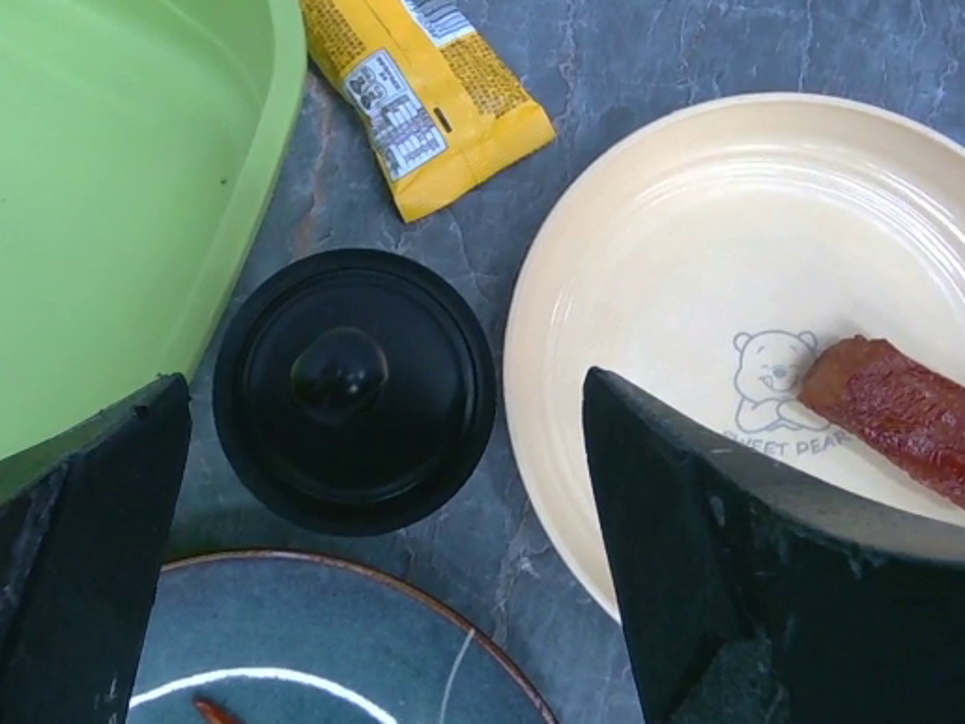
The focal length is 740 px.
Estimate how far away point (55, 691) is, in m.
0.09
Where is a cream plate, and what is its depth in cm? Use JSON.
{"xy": [683, 279], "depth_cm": 26.4}
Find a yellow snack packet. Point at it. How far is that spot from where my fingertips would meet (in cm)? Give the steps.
Where the fingertips would meet: pixel (383, 395), depth ≈ 14.9 cm
Yellow snack packet: pixel (412, 36), depth ≈ 26.6 cm
Forward = object depth − fingertip depth = 26.6 − 14.9 = 11.7 cm
Right of the fingertips ≈ 0.9 cm
Down from the fingertips ≈ -11.5 cm
Straight-line distance = √(forward² + right² + down²) = √(11.7² + 0.9² + (-11.5)²) = 16.4 cm
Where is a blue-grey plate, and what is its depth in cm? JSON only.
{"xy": [328, 653], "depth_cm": 23.6}
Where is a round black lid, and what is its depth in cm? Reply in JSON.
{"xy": [356, 388], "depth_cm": 15.1}
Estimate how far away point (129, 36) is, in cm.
28.4
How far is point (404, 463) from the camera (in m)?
0.15
